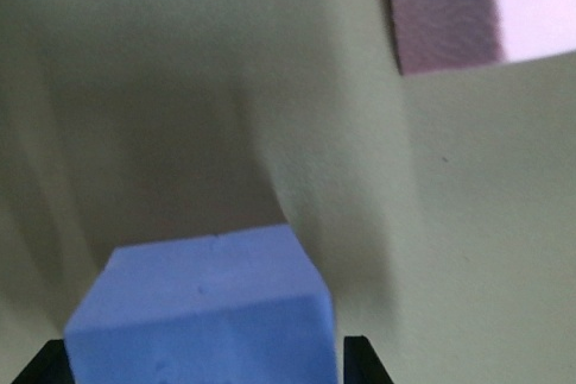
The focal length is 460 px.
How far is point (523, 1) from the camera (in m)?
0.094
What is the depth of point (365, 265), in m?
0.165
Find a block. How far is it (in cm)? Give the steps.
Location: (202, 338)
Edges: (72, 367), (334, 340)
Size in pixels = √((334 - 72)² + (367 - 340)²) = 263 px
Real size ≈ 6.2 cm
Depth = focal length · real size / size in pixels = 460 · 6.2 / 263 = 10.8 cm
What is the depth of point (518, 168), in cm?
16.1
